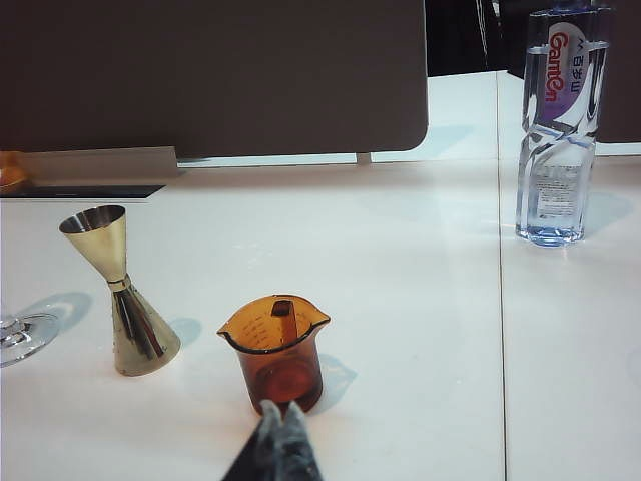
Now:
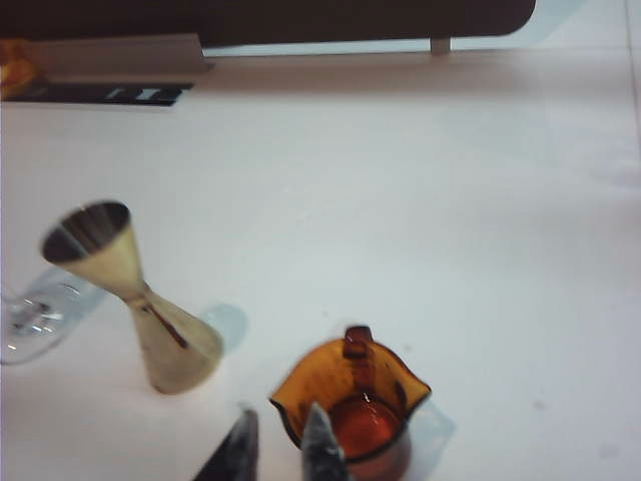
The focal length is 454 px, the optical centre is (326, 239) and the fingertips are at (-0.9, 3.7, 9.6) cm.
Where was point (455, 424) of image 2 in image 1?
[356, 373]
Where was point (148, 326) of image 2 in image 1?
[124, 308]
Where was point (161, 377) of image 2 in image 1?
[127, 360]
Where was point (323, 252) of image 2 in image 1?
[265, 283]
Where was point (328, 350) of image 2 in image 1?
[261, 304]
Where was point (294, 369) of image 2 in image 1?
[238, 312]
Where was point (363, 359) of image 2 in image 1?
[287, 316]
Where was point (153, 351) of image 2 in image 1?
[124, 332]
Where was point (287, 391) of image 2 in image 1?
[232, 325]
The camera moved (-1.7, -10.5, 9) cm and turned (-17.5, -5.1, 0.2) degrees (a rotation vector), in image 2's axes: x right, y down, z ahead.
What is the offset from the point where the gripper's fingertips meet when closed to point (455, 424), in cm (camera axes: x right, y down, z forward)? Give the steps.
Match in image 1: (356, 373)
Lens distortion: small
Corrected for the turn = (356, 373) rotated by (17.5, 5.1, -0.2) degrees = (395, 231)
Parallax in y = 231 - 424 = -193 px
Pixels from centre = 231 - 239 = -8 px
Depth = (focal length · move down - pixels from centre · move ahead) / parallax = (454 · (-10.5) - (-8) · 9) / (-193) = (-4767 - (-72)) / (-193) = -4695 / (-193) = 24.3 cm
Right of the camera = (x - centre x) · depth / focal length = (455 - 326) · 24.3 / 454 = 6.9 cm
Down from the camera = (y - centre y) · depth / focal length = (424 - 239) · 24.3 / 454 = 9.9 cm
Offset = (right, down, depth) - fingertips = (6.9, 9.9, 24.3) - (-0.9, 3.7, 9.6) = (7.8, 6.2, 14.7) cm
Would the fingertips close on that exact spot? no
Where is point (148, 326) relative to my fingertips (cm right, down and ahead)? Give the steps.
Match in image 1: (124, 308)
Lens distortion: small
Corrected for the turn = (124, 308) rotated by (17.5, 5.1, -0.2) degrees = (171, 169)
Parallax in y = 169 - 326 = -157 px
Pixels from centre = 169 - 239 = -70 px
Depth = (focal length · move down - pixels from centre · move ahead) / parallax = (454 · (-10.5) - (-70) · 9) / (-157) = (-4767 - (-630)) / (-157) = -4137 / (-157) = 26.4 cm
Right of the camera ≈ -10.2 cm
Down from the camera ≈ 5.0 cm
Offset = (right, down, depth) - fingertips = (-10.2, 5.0, 26.4) - (-0.9, 3.7, 9.6) = (-9.3, 1.3, 16.8) cm
Would the fingertips close on that exact spot? no
